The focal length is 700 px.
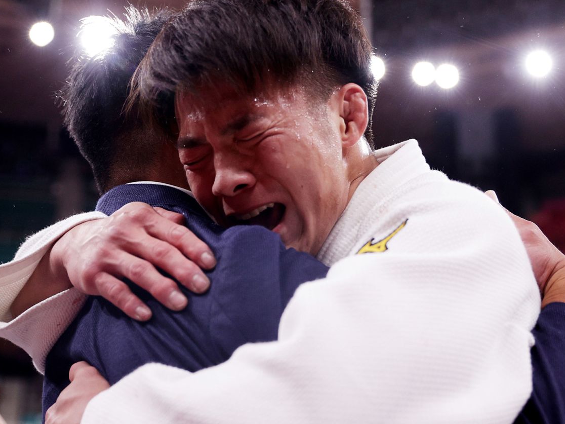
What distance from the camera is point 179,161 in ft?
3.52

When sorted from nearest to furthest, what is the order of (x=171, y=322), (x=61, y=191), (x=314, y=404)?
(x=314, y=404)
(x=171, y=322)
(x=61, y=191)

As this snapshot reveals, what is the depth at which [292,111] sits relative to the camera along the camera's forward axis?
38.5 inches

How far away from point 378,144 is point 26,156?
7.08 meters

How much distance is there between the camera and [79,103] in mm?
1140

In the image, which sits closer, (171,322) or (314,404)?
(314,404)

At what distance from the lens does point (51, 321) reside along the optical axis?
912mm

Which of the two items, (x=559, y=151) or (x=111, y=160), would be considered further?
(x=559, y=151)

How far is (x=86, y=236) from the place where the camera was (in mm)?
898

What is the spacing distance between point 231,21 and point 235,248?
12.9 inches

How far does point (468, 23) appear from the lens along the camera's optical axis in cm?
574

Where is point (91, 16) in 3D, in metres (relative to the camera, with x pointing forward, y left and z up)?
(1.34, 0.37, 0.38)

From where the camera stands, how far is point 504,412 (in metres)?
0.64

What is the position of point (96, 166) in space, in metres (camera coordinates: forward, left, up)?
(1.11, 0.30, 0.07)

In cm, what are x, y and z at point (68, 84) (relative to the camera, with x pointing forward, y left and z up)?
(122, 38, 22)

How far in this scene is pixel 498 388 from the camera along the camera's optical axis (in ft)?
2.13

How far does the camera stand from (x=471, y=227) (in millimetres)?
751

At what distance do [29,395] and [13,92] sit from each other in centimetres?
322

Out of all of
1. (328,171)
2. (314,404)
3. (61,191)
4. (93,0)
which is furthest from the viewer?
(61,191)

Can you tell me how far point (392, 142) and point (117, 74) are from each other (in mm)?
491

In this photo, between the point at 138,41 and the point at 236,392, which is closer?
the point at 236,392

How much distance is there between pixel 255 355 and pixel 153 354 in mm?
170

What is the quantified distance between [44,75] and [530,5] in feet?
12.5
